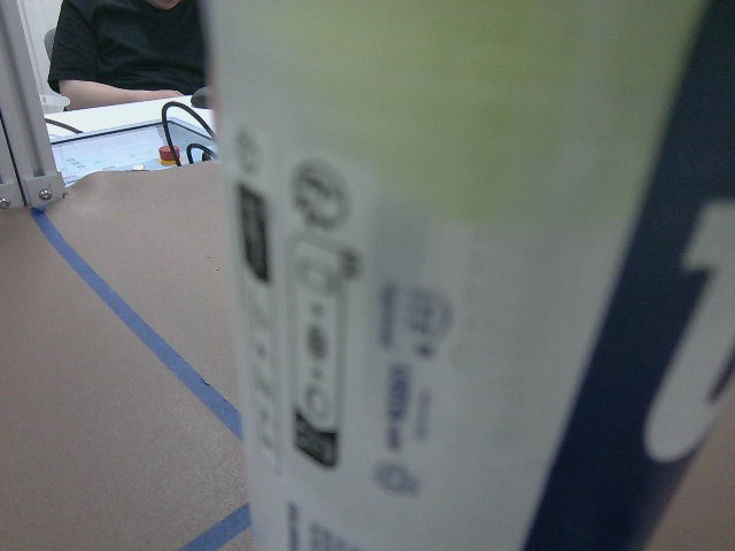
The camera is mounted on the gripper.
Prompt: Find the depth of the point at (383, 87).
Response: Approx. 7.9 centimetres.

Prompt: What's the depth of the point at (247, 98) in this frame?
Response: Approx. 7.3 centimetres.

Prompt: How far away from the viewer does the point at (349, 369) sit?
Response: Approx. 7.6 centimetres.

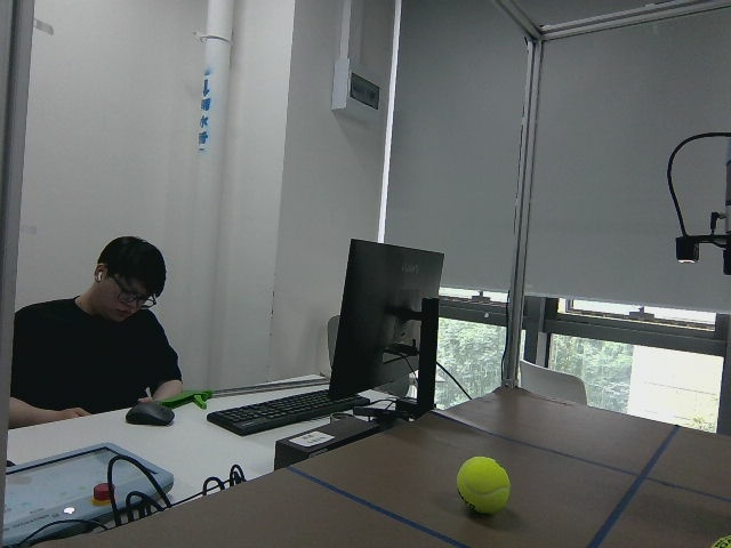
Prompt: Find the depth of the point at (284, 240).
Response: Approx. 248.6 centimetres.

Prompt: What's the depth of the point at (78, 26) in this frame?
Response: Approx. 222.6 centimetres.

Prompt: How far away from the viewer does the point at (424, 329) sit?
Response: Approx. 119.8 centimetres.

